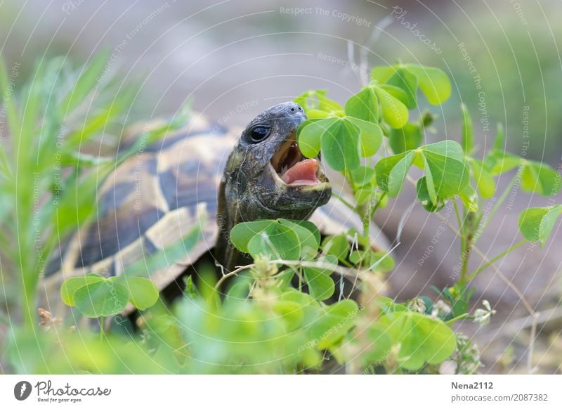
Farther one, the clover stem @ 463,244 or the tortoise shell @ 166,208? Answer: The tortoise shell
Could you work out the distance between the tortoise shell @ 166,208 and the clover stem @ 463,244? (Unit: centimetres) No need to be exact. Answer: 11cm
